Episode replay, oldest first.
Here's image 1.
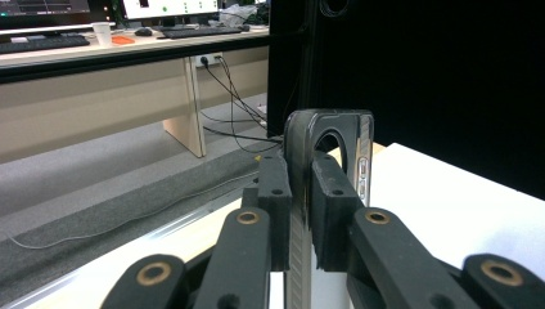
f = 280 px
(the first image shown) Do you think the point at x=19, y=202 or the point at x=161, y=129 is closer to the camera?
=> the point at x=19, y=202
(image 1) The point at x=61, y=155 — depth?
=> roughly 1.88 metres
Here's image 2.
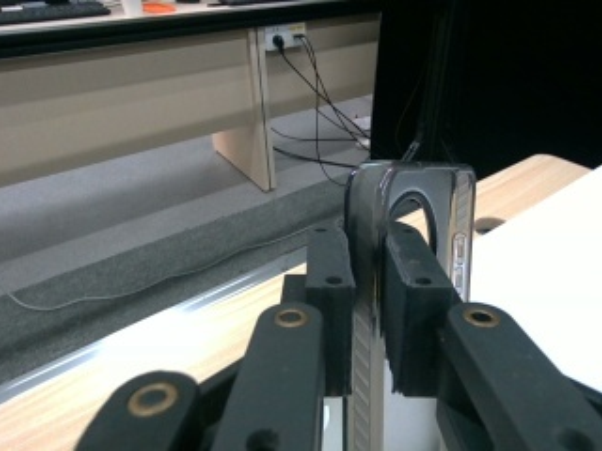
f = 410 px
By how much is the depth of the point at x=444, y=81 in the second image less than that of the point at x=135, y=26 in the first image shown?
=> 0.33 metres
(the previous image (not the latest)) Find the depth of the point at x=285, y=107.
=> roughly 1.65 metres
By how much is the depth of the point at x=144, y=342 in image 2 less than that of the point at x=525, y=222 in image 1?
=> 0.08 metres
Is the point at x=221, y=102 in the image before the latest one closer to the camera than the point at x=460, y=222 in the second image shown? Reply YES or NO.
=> NO
